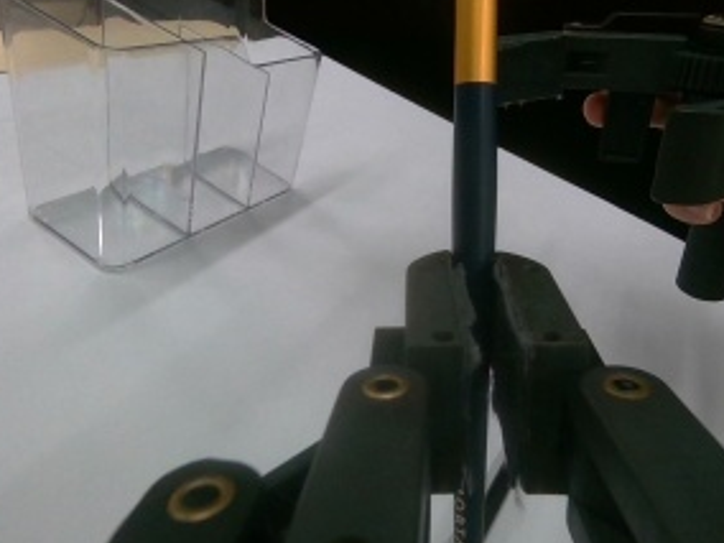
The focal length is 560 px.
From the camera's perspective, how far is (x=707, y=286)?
0.789ft

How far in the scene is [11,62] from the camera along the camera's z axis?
8.75 inches

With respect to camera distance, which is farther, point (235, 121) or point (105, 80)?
point (235, 121)

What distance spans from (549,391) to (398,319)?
21.4 cm

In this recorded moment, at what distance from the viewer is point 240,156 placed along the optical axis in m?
0.28

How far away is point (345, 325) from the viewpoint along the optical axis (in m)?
0.27

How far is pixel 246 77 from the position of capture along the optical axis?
25.2cm

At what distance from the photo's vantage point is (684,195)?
0.12 meters

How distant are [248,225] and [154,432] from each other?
0.432ft

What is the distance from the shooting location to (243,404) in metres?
0.22

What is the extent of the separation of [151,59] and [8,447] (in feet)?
0.45

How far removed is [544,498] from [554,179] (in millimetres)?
316

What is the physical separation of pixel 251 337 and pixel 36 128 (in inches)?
4.64

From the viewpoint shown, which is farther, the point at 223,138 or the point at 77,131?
the point at 223,138

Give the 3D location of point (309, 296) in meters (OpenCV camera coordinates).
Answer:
(-0.025, 0.012, 0.275)

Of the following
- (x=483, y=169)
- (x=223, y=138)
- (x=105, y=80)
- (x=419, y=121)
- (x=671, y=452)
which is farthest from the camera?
(x=419, y=121)

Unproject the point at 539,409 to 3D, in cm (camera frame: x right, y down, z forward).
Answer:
(2.1, 1.6, 6.4)

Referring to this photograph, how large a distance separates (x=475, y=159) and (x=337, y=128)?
0.35m

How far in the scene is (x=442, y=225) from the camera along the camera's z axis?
0.36 m

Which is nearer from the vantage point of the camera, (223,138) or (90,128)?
(90,128)

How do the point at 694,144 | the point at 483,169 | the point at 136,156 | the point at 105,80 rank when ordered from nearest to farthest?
the point at 483,169
the point at 694,144
the point at 105,80
the point at 136,156

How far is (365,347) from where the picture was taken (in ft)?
0.84

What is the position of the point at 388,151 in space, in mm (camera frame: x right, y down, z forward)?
(21, -91, 418)
